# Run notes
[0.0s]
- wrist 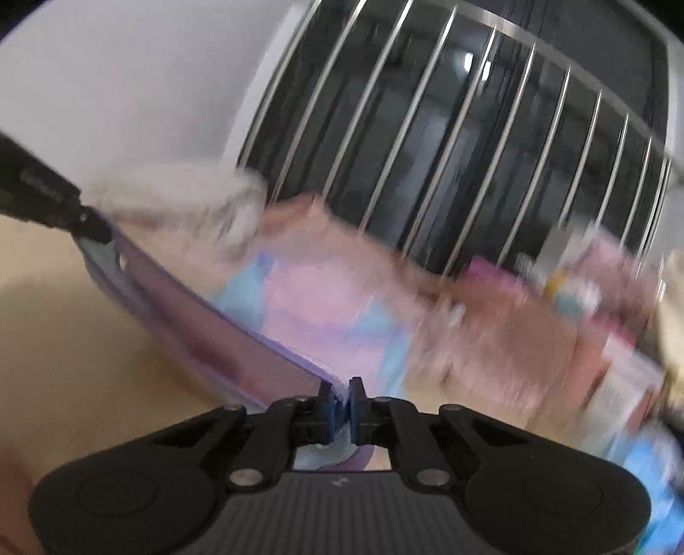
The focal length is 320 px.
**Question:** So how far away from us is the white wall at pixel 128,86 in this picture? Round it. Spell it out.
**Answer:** Forty centimetres

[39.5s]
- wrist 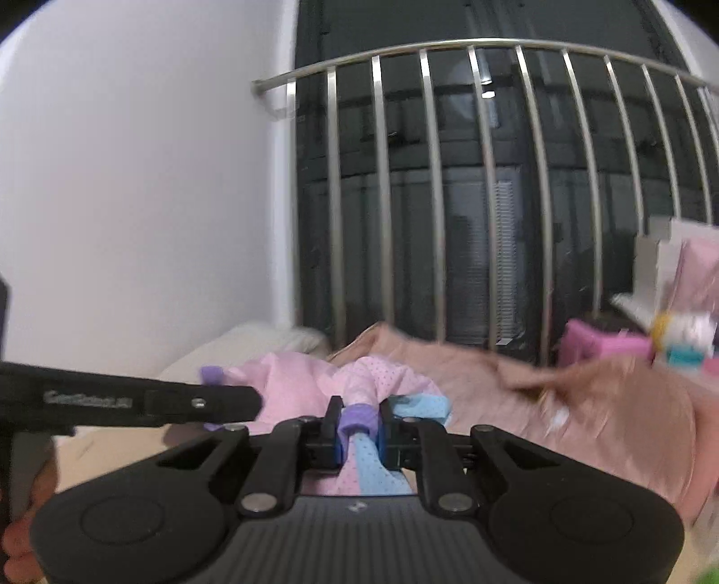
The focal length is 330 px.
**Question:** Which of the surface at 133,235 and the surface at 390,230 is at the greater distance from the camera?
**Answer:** The surface at 390,230

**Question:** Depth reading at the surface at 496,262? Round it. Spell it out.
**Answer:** Seventy-three centimetres

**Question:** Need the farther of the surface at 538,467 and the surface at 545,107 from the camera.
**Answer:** The surface at 545,107

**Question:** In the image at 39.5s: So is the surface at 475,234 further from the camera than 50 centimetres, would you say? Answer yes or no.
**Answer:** Yes

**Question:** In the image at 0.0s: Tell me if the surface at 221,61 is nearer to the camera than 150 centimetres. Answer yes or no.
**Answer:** Yes

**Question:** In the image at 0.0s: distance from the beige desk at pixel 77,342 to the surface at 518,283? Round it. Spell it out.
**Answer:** Seventy-six centimetres

